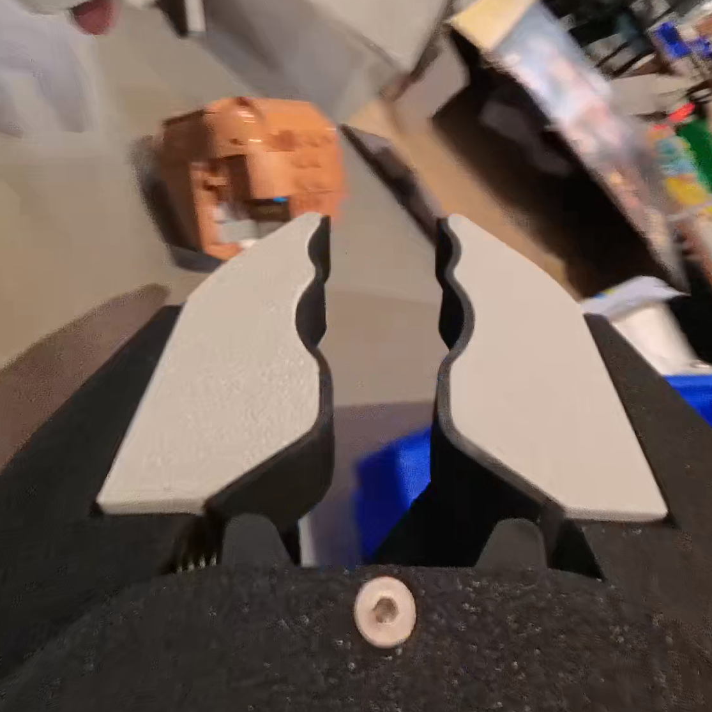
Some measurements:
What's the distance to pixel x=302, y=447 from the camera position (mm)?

About 74 mm from the camera.

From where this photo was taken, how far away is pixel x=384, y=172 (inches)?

About 12.7 in from the camera.

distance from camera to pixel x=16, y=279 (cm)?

Maybe 17.3 cm.

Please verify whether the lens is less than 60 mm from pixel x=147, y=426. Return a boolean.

false

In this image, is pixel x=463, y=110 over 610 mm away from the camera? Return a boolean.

false

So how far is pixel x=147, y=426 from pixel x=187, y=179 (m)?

Approximately 0.138 m.

